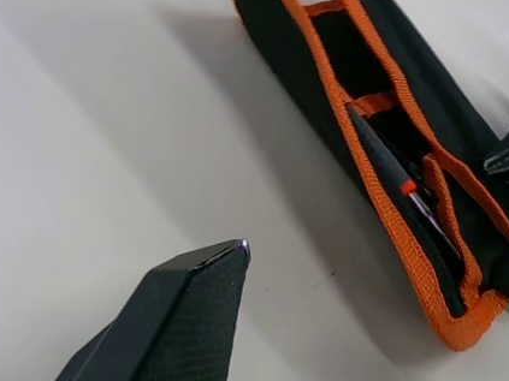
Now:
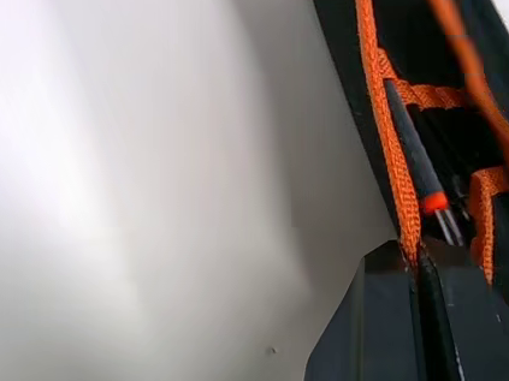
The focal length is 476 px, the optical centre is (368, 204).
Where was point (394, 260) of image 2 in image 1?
on the gripper
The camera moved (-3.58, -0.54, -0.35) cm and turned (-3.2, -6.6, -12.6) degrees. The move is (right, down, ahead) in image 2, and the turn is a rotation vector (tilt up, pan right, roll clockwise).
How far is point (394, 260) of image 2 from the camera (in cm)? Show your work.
In image 1: it moves with the camera, so can't triangulate
Depth by eye ≈ 8.7 cm
